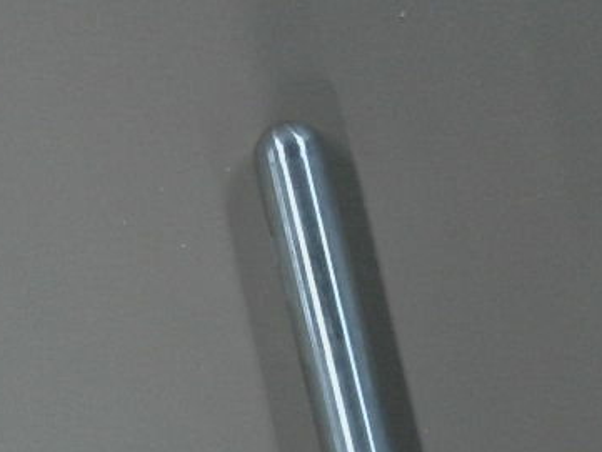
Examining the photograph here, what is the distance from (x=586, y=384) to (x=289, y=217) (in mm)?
127

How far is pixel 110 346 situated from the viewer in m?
0.261

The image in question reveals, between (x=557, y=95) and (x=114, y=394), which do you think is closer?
(x=114, y=394)

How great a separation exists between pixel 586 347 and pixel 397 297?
0.071 meters

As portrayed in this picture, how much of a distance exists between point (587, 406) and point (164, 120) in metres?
0.182

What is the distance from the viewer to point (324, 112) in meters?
0.272

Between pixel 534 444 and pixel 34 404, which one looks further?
pixel 534 444

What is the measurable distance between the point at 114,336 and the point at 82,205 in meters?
0.046

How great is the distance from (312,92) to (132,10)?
67 millimetres

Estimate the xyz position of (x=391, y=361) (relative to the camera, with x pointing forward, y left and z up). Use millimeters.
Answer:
(277, -32, -48)

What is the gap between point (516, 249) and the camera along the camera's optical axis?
284 millimetres

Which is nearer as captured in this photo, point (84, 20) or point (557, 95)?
point (84, 20)

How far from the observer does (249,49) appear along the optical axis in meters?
0.268

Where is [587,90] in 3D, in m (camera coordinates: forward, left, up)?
(0.287, -0.099, 0.047)

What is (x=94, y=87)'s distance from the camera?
10.20 inches

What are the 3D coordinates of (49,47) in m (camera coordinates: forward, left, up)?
(0.257, 0.084, 0.060)

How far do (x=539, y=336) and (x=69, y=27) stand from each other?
7.71 inches

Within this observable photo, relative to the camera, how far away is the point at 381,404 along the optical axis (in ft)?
0.863

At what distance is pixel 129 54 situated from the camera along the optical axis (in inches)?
10.27

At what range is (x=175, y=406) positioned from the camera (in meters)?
0.265

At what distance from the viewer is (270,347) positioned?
27.0 cm
